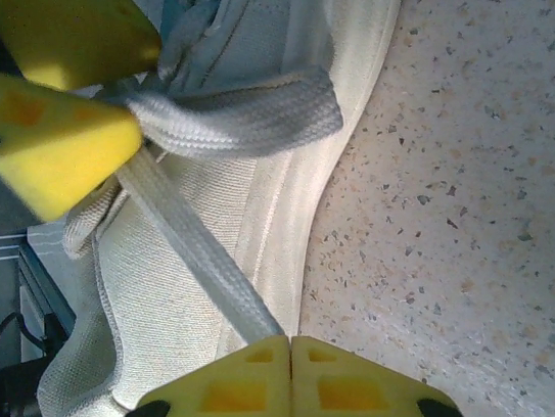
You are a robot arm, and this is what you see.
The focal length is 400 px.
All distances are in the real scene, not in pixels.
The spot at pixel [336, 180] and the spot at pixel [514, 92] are 68 millimeters apart.
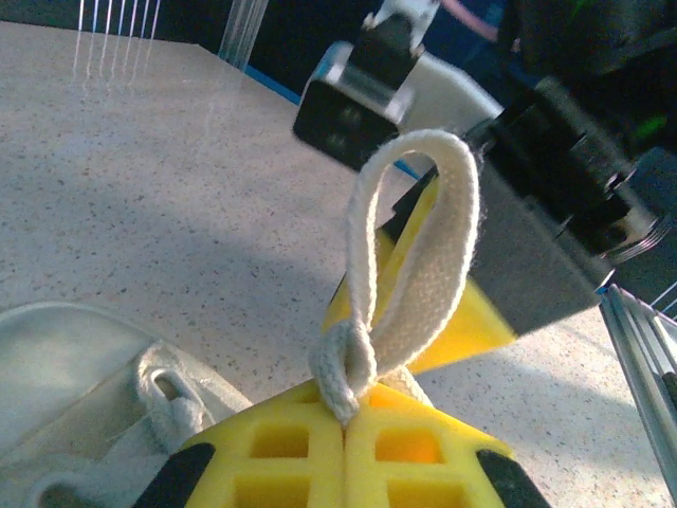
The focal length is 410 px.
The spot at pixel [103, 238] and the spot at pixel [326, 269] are 152 millimeters apart.
